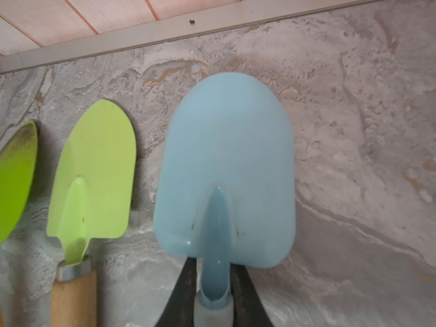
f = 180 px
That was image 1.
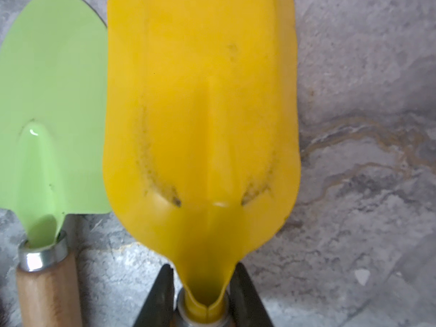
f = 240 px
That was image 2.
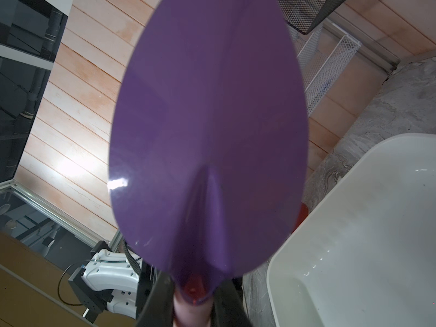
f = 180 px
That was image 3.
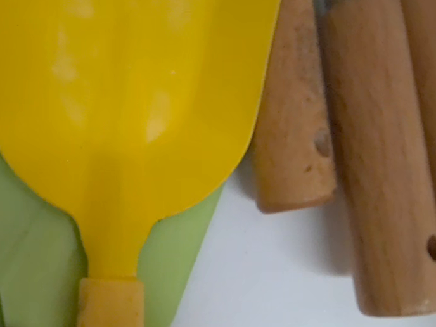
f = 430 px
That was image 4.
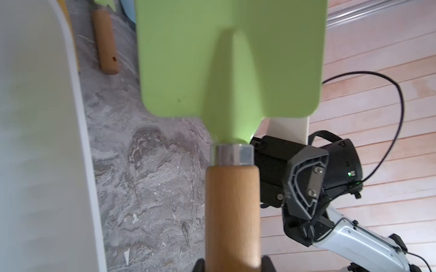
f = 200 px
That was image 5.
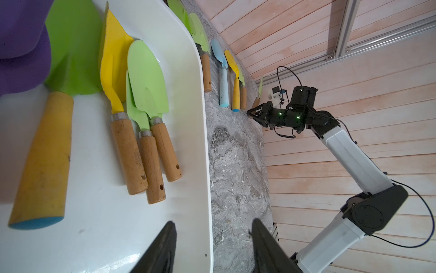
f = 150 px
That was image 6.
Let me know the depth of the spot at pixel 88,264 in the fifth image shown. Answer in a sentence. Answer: By my estimate, the spot at pixel 88,264 in the fifth image shown is 17.4 centimeters from the camera.
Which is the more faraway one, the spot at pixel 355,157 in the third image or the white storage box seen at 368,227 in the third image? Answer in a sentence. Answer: Between the spot at pixel 355,157 in the third image and the white storage box seen at 368,227 in the third image, the object deeper in the scene is the spot at pixel 355,157 in the third image.
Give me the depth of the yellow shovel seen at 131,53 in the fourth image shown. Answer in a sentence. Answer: The yellow shovel seen at 131,53 in the fourth image shown lies at roughly 9.9 centimeters from the camera.
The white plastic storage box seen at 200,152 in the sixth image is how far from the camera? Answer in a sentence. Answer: From the lens, the white plastic storage box seen at 200,152 in the sixth image is about 22.2 centimeters away.
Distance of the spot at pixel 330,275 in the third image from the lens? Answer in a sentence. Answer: The depth at the spot at pixel 330,275 in the third image is 36.8 centimeters.
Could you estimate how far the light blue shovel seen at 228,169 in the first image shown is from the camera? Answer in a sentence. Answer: The light blue shovel seen at 228,169 in the first image shown has a depth from the camera of 9.1 centimeters.
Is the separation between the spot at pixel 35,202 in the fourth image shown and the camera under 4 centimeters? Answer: Nope.
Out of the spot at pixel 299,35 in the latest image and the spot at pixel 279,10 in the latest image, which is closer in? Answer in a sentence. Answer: Between the spot at pixel 299,35 in the latest image and the spot at pixel 279,10 in the latest image, the one closer to the camera is the spot at pixel 279,10 in the latest image.
